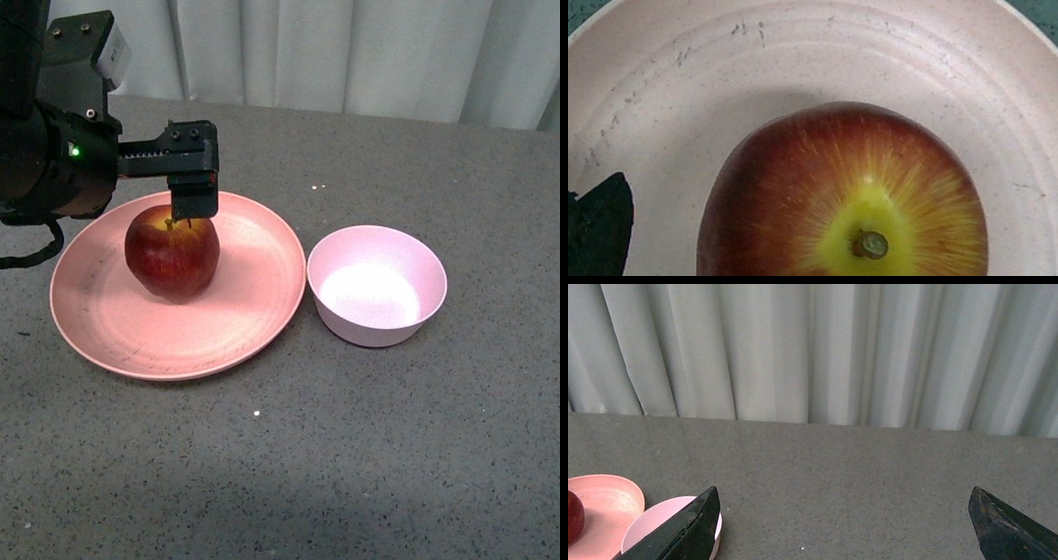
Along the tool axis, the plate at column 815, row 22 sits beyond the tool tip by 0.11 metres.
